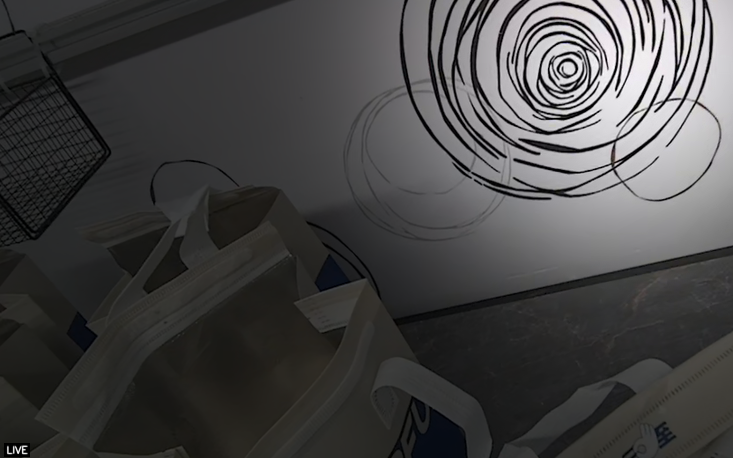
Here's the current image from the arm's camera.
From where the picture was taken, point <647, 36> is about 59.9 cm away.
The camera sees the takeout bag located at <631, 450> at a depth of 23.9 cm.
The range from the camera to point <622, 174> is 67.8 cm.
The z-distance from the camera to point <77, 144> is 74.5 cm.
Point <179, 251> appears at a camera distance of 45.8 cm.
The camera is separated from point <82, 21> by 68.2 cm.
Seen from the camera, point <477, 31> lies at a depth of 63.9 cm.
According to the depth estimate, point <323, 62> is 69.4 cm from the camera.
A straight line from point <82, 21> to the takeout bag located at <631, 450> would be 64.4 cm long.
